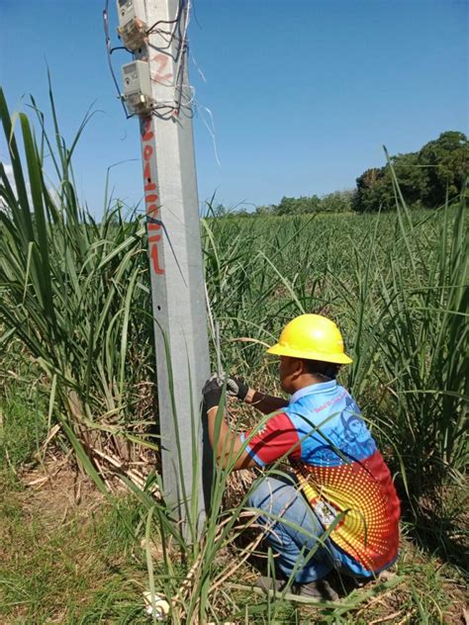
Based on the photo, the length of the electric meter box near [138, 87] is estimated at 18 centimetres.
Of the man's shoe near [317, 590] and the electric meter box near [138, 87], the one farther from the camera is the man's shoe.
